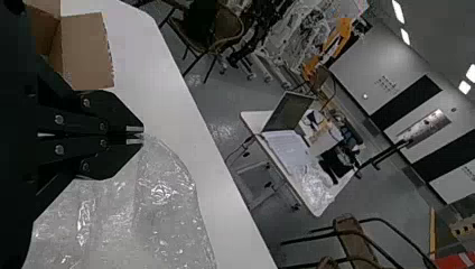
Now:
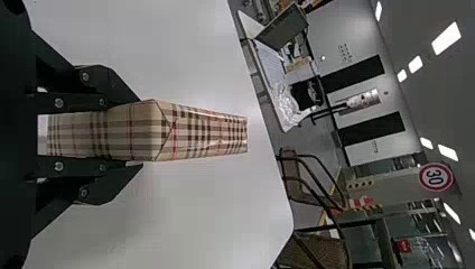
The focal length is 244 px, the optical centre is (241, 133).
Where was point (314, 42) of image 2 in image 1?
[348, 84]
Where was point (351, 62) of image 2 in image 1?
[398, 90]
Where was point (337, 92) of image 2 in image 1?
[396, 124]
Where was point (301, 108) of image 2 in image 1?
[338, 175]
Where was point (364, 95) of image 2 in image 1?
[427, 120]
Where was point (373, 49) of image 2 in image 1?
[417, 72]
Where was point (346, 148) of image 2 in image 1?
[432, 183]
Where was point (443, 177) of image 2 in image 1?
out of view
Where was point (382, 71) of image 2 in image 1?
[438, 89]
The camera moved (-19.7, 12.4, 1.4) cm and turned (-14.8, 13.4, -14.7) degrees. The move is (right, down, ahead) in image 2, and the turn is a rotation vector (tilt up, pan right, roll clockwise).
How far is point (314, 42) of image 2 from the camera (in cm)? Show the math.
Match in image 1: (348, 84)
Lens distortion: small
With the camera's turn undone = (348, 84) rotated by (14.8, -13.4, 14.7) degrees = (307, 43)
Disparity in x = 307 - 314 = -7 px, too small to triangulate
Depth ≈ 958.4 cm
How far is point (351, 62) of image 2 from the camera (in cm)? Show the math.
Match in image 1: (398, 90)
Lens distortion: small
With the camera's turn undone = (398, 90) rotated by (14.8, -13.4, 14.7) degrees = (346, 64)
Disparity in x = 346 - 351 = -5 px, too small to triangulate
Depth ≈ 916.4 cm
